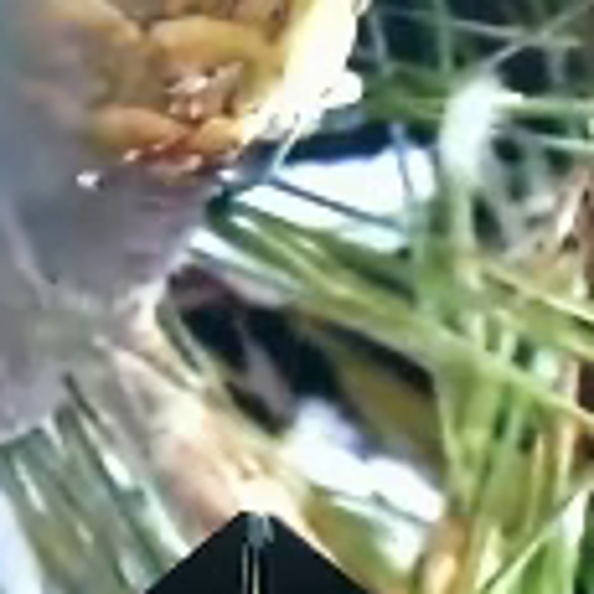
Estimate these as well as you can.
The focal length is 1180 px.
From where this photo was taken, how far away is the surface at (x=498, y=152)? approx. 393 mm
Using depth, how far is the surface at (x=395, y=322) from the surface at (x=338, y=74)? approx. 89 mm
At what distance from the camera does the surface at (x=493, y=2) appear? approx. 404 mm
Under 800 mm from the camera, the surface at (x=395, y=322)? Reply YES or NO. YES
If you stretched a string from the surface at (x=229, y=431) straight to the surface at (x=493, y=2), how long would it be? approx. 167 mm
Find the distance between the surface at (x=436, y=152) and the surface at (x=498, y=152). approx. 20 mm
